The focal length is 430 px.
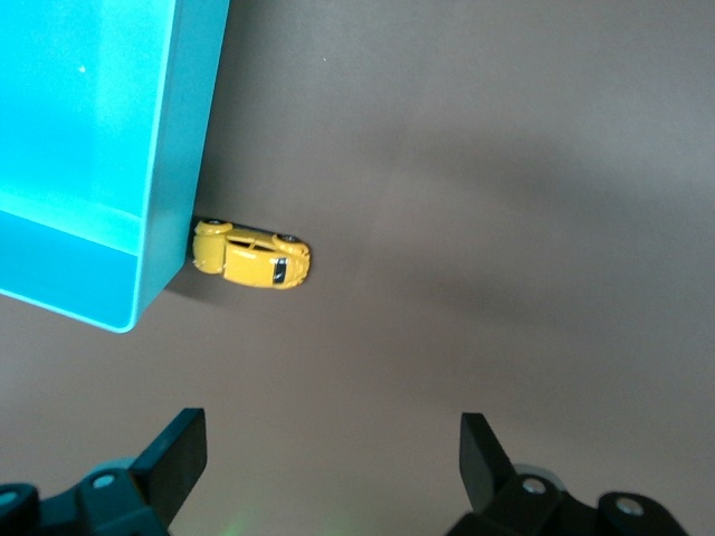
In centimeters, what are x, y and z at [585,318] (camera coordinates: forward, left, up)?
(39.7, -20.8, -4.2)

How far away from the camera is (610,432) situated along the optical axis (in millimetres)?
446

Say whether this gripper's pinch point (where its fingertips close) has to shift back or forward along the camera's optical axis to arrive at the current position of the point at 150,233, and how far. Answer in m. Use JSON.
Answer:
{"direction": "forward", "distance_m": 0.142}

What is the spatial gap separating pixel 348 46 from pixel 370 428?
37.1 cm

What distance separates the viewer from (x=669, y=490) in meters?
0.47

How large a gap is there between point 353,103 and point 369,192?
0.238 feet

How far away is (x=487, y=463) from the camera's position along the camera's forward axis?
0.383ft

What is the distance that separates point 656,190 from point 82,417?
633 mm

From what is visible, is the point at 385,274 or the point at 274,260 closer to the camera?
the point at 274,260

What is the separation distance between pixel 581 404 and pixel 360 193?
308 millimetres

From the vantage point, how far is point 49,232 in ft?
1.33

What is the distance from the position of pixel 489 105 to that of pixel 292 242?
198 mm

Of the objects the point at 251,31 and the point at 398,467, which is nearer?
the point at 251,31

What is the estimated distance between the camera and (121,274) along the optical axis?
1.268 ft

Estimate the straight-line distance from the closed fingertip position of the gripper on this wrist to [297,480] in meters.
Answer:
0.40

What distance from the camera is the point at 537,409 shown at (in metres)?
0.44

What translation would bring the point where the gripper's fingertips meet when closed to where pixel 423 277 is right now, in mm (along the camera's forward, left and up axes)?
(231, -68, 58)

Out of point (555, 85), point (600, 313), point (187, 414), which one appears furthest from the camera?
point (600, 313)

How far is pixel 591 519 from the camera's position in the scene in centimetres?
9.9

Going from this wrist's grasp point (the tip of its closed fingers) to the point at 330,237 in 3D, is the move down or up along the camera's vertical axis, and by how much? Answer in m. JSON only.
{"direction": "up", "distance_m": 0.094}

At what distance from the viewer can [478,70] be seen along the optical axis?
0.33m

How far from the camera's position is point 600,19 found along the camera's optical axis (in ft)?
1.00

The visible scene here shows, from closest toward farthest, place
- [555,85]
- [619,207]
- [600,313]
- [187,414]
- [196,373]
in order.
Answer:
[187,414], [555,85], [619,207], [600,313], [196,373]

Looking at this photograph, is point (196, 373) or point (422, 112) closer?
point (422, 112)

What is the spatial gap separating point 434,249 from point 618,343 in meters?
0.20

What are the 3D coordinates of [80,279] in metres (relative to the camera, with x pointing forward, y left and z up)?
(0.364, 0.237, -0.006)

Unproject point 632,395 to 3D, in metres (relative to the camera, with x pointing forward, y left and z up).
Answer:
(0.425, -0.270, -0.122)
